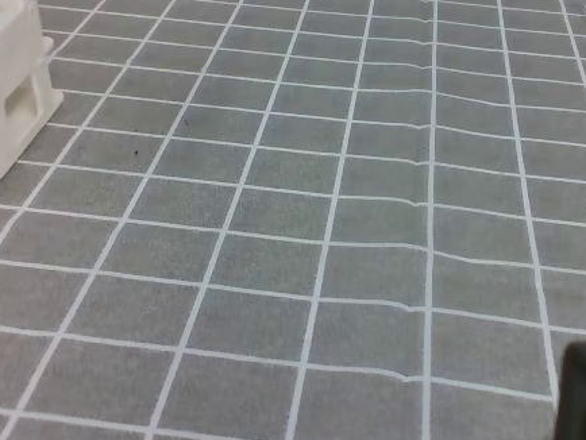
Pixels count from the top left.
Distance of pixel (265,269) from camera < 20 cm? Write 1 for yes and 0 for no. 0
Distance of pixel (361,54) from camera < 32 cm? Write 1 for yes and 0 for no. 0
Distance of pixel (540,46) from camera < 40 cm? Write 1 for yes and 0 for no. 0
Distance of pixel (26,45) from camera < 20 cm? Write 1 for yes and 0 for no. 0
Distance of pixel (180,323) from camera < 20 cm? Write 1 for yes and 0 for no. 0
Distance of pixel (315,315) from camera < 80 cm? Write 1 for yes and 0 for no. 1
